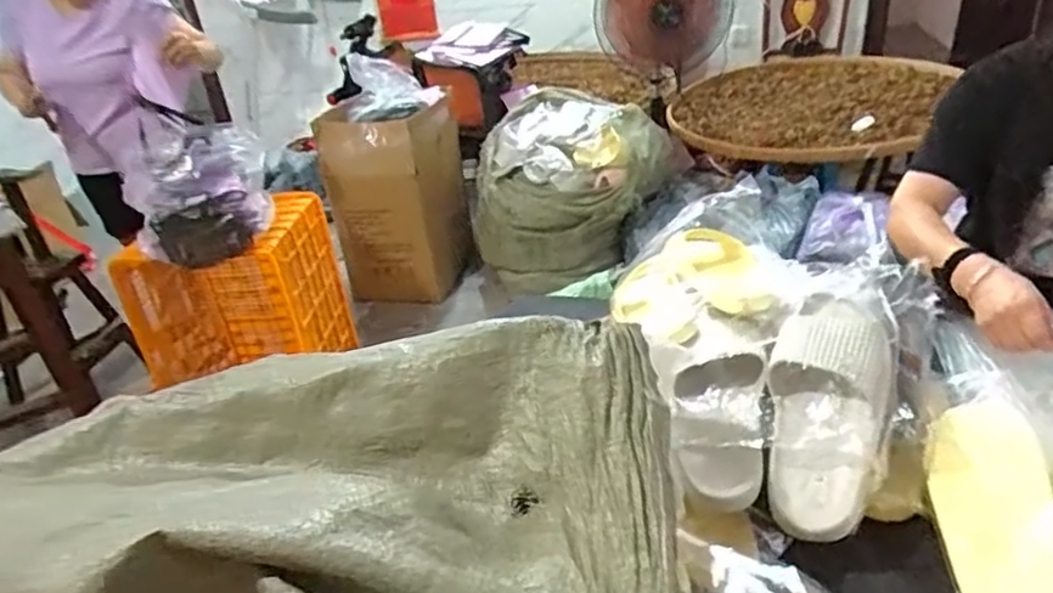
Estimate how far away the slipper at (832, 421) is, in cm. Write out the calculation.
Opposite edges: (830, 300), (830, 541)
Actual span across the view ≈ 25.7 cm
Span in the image = 541 - 300 = 241 px
Focal length ≈ 710 px
Distance from the camera = focal length * actual span / span in the image = 710 * 25.7 / 241 = 75.7 cm
